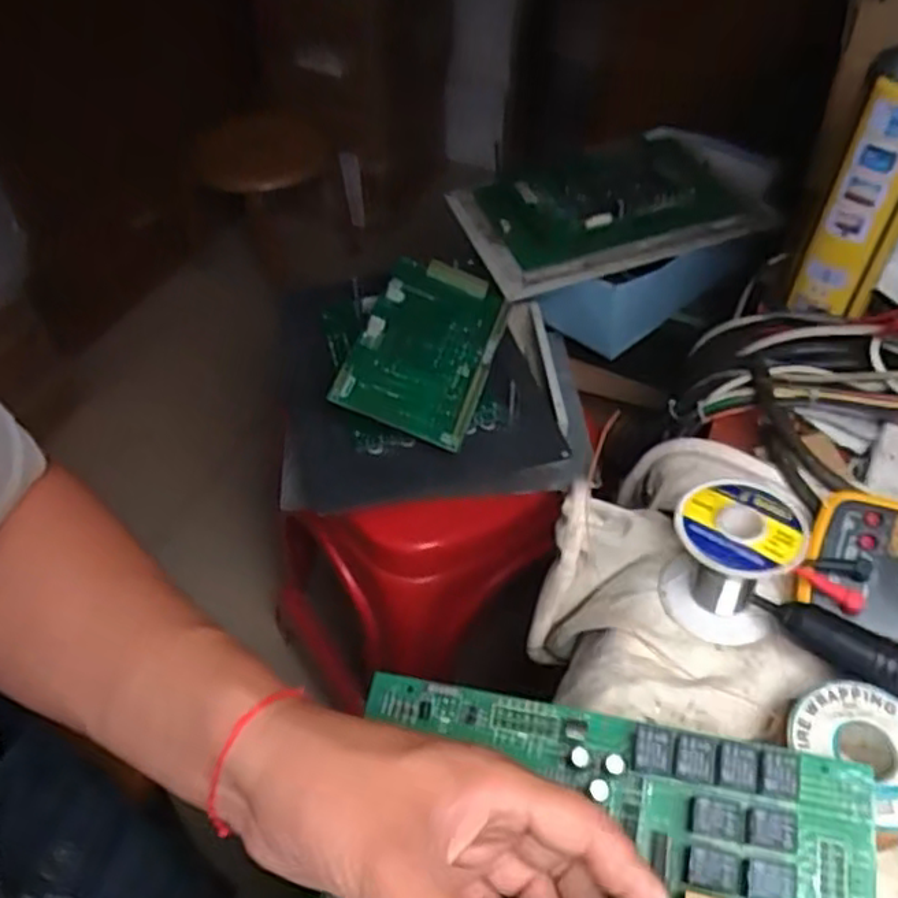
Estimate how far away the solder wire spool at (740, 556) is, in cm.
43.6
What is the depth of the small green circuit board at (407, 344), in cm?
73.7
